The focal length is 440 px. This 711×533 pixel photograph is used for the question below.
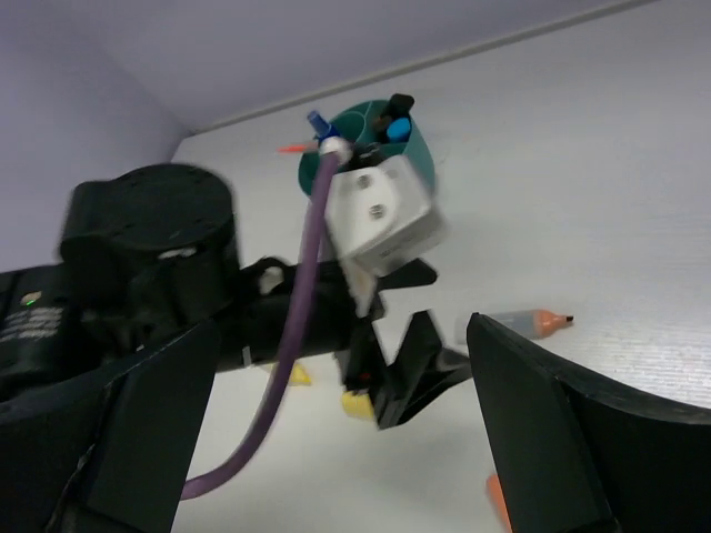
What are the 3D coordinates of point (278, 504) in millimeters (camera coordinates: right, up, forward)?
(-79, -234, 434)

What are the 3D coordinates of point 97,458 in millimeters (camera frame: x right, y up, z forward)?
(-48, -35, 80)

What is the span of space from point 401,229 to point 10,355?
0.170m

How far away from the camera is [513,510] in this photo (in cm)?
10.7

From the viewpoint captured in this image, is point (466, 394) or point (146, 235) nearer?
point (146, 235)

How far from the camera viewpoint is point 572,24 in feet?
1.828

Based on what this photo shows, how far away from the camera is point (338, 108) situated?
2.374 feet

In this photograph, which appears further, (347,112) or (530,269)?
(347,112)

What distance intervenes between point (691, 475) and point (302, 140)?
0.729 m

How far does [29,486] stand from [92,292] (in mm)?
132

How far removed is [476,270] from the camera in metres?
0.449

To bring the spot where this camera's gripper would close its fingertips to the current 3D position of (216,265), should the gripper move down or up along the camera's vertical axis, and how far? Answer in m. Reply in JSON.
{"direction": "up", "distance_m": 0.021}

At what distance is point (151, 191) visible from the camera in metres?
0.178

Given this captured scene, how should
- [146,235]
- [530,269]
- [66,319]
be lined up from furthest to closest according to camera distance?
[530,269]
[66,319]
[146,235]

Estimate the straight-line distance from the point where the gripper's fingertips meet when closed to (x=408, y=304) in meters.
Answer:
0.326

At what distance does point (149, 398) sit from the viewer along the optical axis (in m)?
0.099

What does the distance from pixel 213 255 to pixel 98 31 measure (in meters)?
0.892

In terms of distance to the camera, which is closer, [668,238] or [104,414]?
[104,414]

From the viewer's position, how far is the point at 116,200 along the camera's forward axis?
0.566ft

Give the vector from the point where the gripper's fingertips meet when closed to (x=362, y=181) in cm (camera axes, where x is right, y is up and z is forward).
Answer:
(0.7, 5.6, 3.2)

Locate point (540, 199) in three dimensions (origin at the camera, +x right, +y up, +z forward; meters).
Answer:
(0.188, 0.072, 0.451)

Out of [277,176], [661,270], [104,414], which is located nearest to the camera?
[104,414]

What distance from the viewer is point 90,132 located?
0.809 meters

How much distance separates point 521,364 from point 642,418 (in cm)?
3.8

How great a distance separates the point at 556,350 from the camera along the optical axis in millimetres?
374

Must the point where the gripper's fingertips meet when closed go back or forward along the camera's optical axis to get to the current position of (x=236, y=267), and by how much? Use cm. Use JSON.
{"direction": "forward", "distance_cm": 3.8}

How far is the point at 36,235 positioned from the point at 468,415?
758 mm
